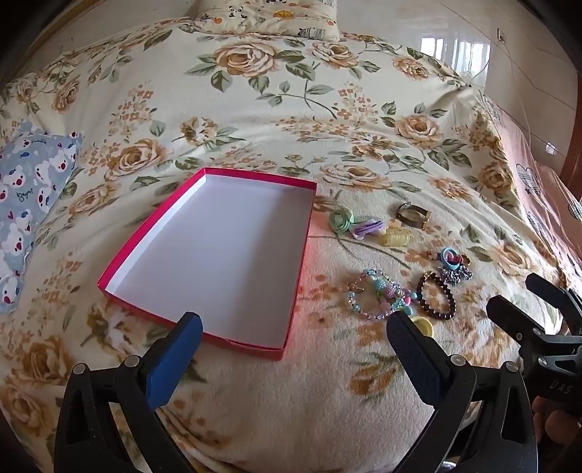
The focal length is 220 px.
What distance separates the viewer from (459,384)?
48 mm

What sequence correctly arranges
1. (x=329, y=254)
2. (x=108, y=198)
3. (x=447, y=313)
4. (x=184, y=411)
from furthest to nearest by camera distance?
(x=108, y=198) > (x=329, y=254) > (x=447, y=313) > (x=184, y=411)

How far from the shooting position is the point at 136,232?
23.3 cm

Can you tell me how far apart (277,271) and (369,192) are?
244 millimetres

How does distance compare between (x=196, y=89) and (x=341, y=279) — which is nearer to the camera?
(x=341, y=279)

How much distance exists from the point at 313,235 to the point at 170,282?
0.192 metres

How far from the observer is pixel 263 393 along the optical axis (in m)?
0.158

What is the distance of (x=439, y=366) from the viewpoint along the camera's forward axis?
0.197 ft

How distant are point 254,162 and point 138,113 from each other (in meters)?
0.367

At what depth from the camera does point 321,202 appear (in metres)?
0.370

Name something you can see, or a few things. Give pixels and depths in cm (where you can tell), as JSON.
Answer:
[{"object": "open red box", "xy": [120, 271], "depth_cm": 20.8}, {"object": "cream blanket", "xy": [255, 109], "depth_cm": 50.3}, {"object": "blue bear-print cushion", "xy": [29, 189]}]

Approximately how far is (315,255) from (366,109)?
55.2 centimetres

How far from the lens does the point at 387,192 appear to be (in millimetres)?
392

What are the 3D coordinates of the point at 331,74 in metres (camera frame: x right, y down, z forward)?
(0.107, -0.506, 0.496)

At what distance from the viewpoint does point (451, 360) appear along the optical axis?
6.1 cm

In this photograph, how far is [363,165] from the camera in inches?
18.64

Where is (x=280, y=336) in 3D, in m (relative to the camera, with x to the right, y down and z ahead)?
(-0.013, 0.082, 0.197)
